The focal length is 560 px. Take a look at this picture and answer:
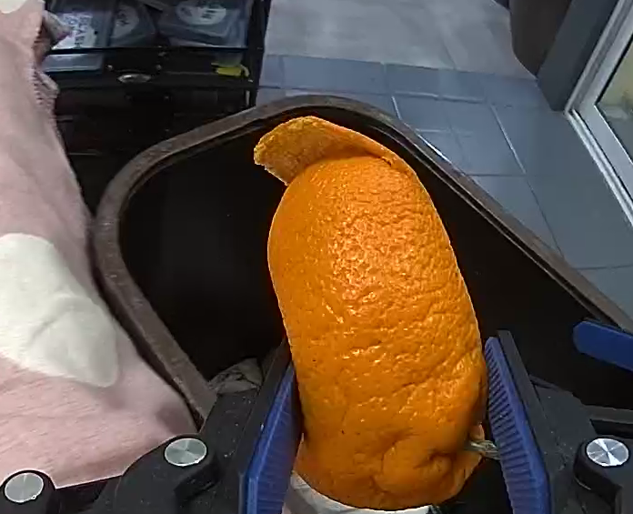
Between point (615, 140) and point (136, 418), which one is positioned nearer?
point (136, 418)

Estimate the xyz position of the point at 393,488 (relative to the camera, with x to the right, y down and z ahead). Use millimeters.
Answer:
(14, 45, 102)

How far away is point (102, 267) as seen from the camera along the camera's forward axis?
0.818 ft

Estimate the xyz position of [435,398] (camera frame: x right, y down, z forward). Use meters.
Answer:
(0.022, 0.027, 0.102)

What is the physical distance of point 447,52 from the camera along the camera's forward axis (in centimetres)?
191.7

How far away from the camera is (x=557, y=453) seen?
0.254 ft

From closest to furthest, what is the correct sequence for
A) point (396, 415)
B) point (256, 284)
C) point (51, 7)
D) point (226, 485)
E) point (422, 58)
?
point (226, 485) → point (396, 415) → point (256, 284) → point (51, 7) → point (422, 58)

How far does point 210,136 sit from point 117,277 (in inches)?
4.37

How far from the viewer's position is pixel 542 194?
1.32m

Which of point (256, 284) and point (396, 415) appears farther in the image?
point (256, 284)

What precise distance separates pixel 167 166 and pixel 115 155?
2.166ft

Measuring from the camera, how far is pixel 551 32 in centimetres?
171.5

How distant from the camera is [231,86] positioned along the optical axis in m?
0.71

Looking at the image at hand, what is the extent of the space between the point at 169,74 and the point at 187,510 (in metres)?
0.69

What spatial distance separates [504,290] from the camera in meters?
0.33

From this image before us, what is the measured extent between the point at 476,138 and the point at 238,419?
144.9 cm

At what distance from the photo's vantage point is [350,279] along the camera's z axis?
0.354 ft
